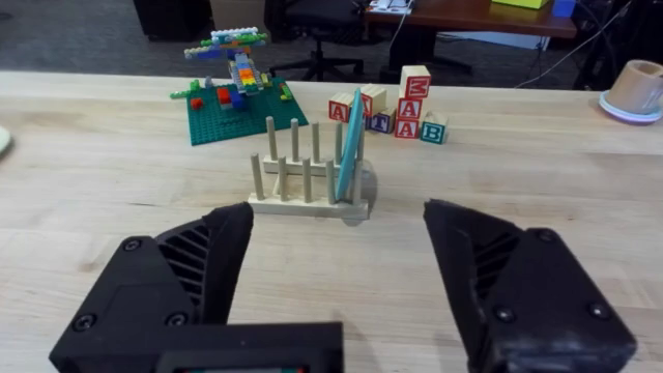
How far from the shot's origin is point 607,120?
21.46 inches

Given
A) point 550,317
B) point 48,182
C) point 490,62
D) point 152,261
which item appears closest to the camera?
point 550,317

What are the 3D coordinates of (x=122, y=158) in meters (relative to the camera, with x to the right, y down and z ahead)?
(-0.268, -0.028, 0.476)

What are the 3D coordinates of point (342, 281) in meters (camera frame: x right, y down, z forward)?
(0.006, 0.090, 0.336)

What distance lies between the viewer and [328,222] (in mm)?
392

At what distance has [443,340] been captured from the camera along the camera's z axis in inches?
11.59

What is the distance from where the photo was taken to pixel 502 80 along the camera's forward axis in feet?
8.42

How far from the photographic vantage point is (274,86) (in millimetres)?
620

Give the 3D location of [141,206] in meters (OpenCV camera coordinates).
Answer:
(-0.209, 0.028, 0.408)

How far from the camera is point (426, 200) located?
1.368ft

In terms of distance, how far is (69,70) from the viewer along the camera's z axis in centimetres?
277.6

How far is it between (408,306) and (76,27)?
428.9 centimetres

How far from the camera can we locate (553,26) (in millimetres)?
1200

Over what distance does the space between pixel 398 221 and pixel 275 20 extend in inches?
80.18

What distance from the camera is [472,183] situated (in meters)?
0.44

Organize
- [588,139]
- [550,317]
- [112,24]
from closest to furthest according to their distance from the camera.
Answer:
[550,317], [588,139], [112,24]

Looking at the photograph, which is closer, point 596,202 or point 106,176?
point 596,202

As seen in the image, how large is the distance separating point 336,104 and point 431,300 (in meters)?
0.30

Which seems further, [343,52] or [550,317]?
[343,52]

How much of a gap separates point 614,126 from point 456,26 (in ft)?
2.77

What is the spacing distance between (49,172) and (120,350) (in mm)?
459

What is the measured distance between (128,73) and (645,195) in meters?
3.06

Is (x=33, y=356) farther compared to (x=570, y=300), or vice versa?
(x=33, y=356)
